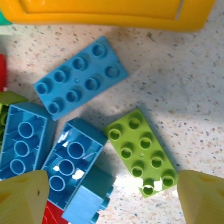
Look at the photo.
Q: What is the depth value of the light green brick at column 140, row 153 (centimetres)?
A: 14.2 cm
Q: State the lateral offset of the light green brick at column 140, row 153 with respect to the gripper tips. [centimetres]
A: right: 2.2 cm
